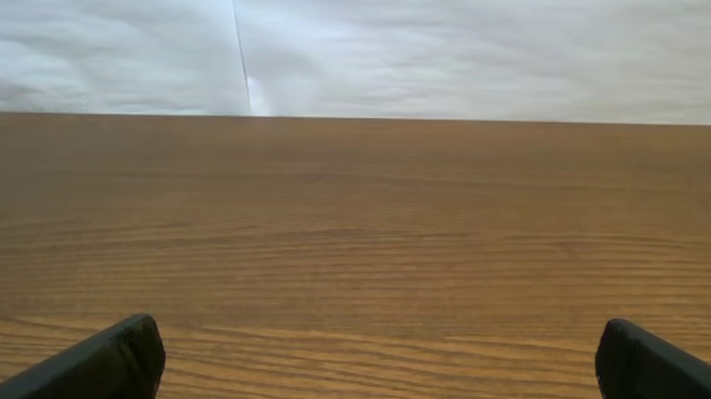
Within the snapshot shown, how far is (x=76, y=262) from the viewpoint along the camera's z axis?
390 mm

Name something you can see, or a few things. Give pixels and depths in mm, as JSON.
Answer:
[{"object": "pale wrinkled backdrop", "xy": [488, 26], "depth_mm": 538}]

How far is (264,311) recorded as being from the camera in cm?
33.2

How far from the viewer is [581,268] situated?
1.159 ft

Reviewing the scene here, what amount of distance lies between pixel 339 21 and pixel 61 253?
1.291ft

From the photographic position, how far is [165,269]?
0.376 meters

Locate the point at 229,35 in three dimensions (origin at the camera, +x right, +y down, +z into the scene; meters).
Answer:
(-0.163, -0.213, 0.588)

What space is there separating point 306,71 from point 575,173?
1.184 feet

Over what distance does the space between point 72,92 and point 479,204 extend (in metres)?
0.602

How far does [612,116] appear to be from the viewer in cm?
57.9

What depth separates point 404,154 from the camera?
1.733 ft

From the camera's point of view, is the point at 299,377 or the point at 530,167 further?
the point at 530,167

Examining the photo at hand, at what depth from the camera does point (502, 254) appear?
37.2 centimetres

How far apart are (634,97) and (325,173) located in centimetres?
41.6

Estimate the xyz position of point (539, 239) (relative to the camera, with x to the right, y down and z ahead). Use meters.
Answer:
(0.164, 0.036, 0.387)

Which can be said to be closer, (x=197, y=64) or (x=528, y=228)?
(x=528, y=228)

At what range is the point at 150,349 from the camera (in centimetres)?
9.9
